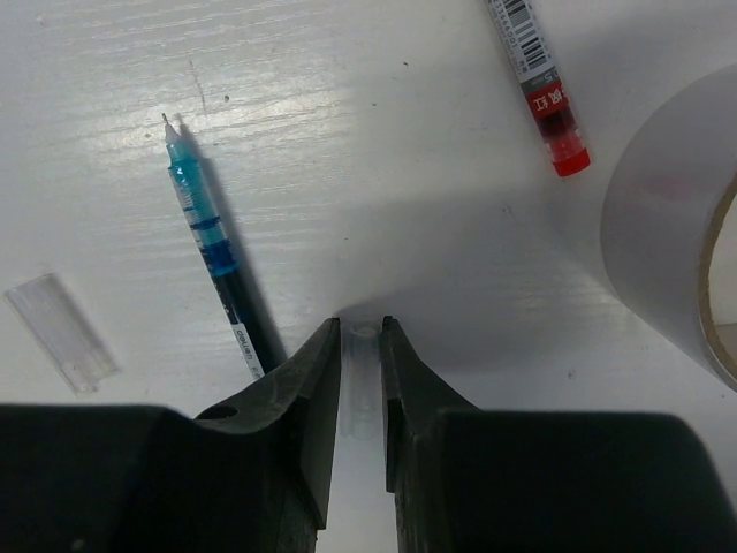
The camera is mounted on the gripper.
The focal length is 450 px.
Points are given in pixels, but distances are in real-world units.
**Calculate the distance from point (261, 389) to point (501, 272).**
About 8.5 centimetres.

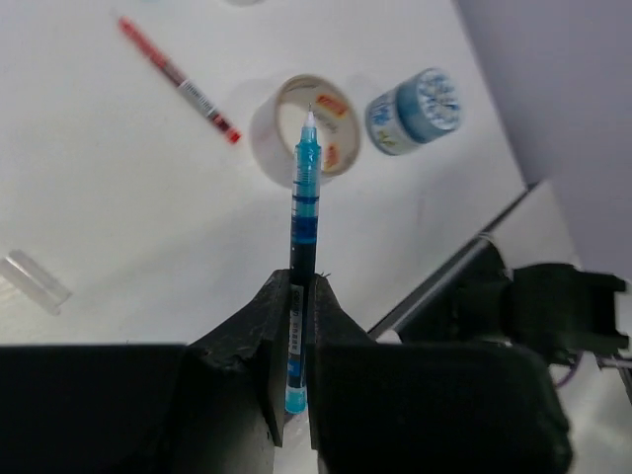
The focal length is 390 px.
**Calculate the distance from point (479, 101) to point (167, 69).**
About 41.8 centimetres.

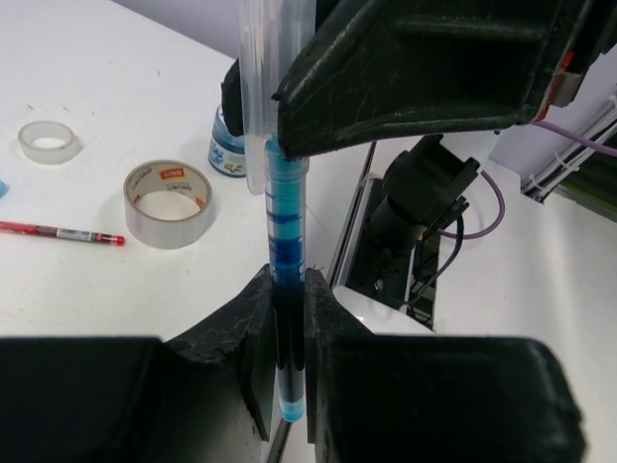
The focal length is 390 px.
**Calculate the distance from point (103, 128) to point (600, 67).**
About 68.1 centimetres.

